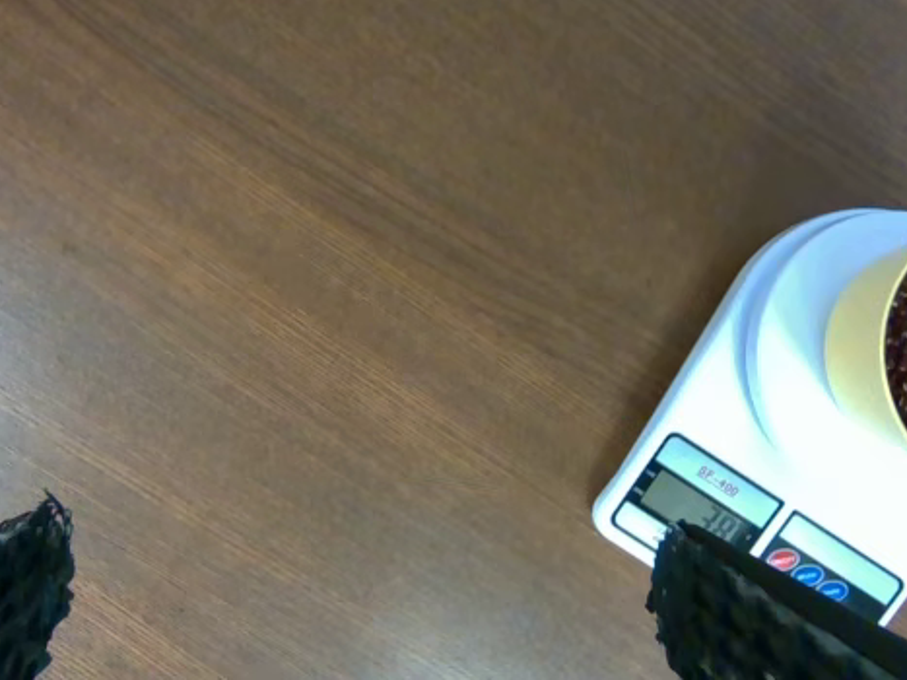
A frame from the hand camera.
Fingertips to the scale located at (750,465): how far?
roughly 11.2 in
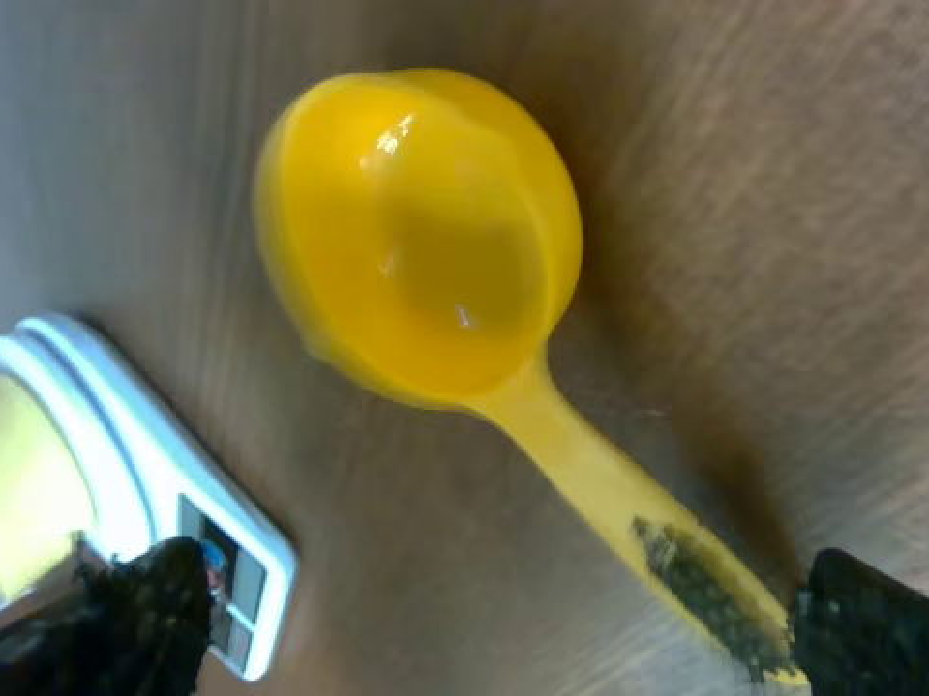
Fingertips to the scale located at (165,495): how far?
roughly 10.3 in
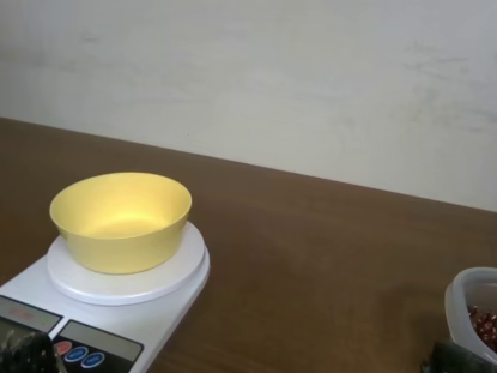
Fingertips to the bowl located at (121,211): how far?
roughly 12.8 in
